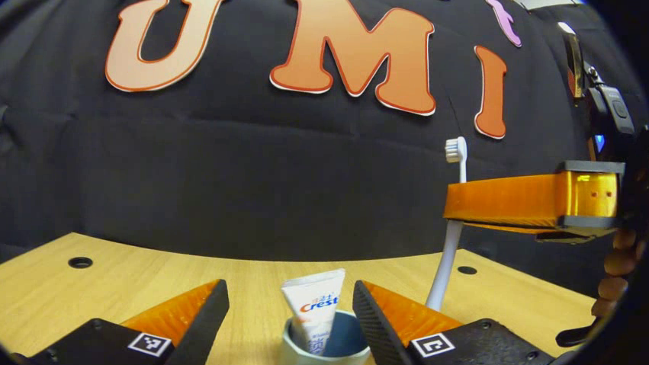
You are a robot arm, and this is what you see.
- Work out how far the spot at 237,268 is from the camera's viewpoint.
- Around 438 millimeters
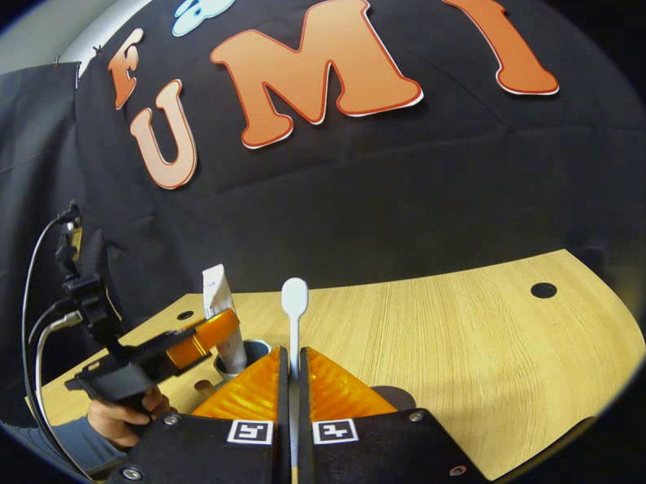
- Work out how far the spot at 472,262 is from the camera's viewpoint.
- Around 492 millimeters
